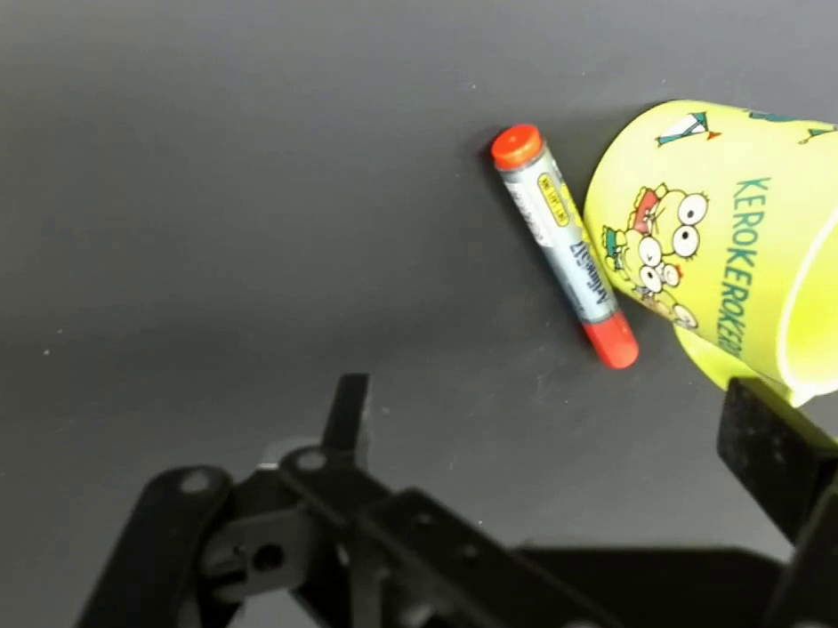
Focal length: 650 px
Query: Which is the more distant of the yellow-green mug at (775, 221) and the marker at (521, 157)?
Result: marker
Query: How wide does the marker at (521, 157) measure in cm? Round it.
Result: 2
